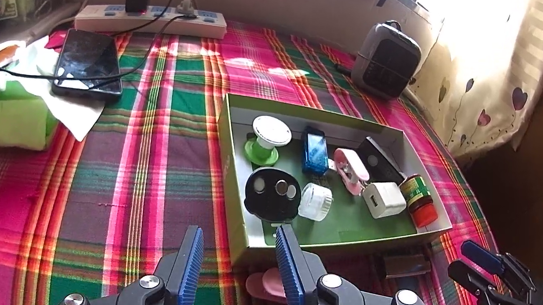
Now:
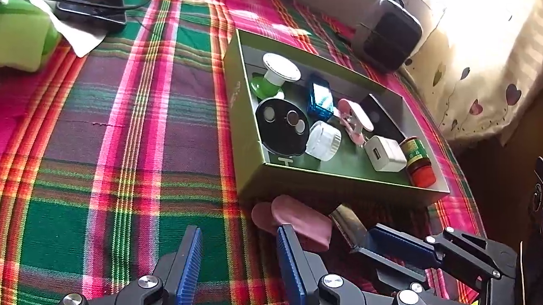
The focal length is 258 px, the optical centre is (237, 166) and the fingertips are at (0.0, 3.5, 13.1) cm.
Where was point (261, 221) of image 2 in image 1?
[254, 289]
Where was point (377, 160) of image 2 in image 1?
[374, 207]
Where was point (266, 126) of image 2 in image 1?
[256, 197]
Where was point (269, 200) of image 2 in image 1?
[261, 270]
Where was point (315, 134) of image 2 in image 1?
[306, 198]
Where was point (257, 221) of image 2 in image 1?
[250, 290]
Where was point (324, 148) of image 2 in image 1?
[315, 211]
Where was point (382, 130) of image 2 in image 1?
[380, 174]
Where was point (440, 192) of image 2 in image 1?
[442, 230]
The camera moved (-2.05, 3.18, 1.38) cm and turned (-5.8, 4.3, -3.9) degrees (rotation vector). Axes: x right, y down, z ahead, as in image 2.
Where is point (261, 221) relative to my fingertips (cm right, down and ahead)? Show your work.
Same point in image 1: (254, 289)
Lens distortion: too large to triangulate
Depth ≈ 14.4 cm
Right of the camera = (x − centre x) × depth / focal length = (261 − 237) × 14.4 / 258 = 1.3 cm
Down from the camera = (y − centre y) × depth / focal length = (221 − 166) × 14.4 / 258 = 3.1 cm
From the fingertips = (right, down, depth) − fingertips = (1.3, 3.1, 14.4) − (0.0, 3.5, 13.1) = (1.3, -0.4, 1.3) cm
Between the fingers? maybe
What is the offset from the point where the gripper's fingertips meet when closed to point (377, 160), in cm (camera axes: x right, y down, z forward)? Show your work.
Same point in image 1: (374, 207)
Lens distortion: noticeable, but triangulation still works here
Corrected for the turn = (374, 207) rotated by (5.8, -4.3, 3.9) degrees = (347, 188)
Parallax in x = 347 − 377 = -30 px
Pixels from centre = 347 − 237 = 110 px
Depth = (focal length × move right − pixels from centre × move ahead) / parallax = (258 × (-2.05) − 110 × 1.38) / (-30) = (-528.9 − 151.8) / (-30) = -680.7 / (-30) = 22.7 cm
Right of the camera ≈ 13.8 cm
Down from the camera ≈ -0.6 cm
From the fingertips = (right, down, depth) − fingertips = (13.8, -0.6, 22.7) − (0.0, 3.5, 13.1) = (13.8, -4.1, 9.6) cm
Between the fingers? no
